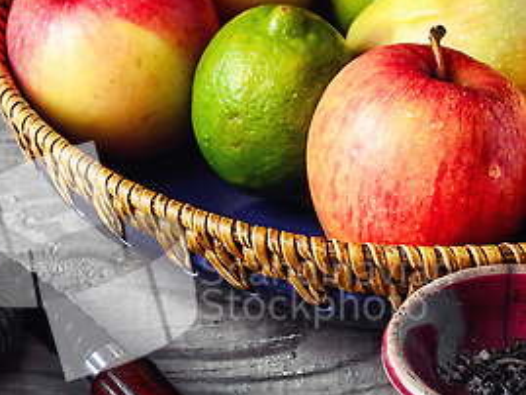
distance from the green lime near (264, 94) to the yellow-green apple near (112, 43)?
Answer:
0.05 metres.
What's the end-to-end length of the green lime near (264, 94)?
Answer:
0.05 metres.
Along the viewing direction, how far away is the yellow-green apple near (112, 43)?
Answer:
0.47 metres.
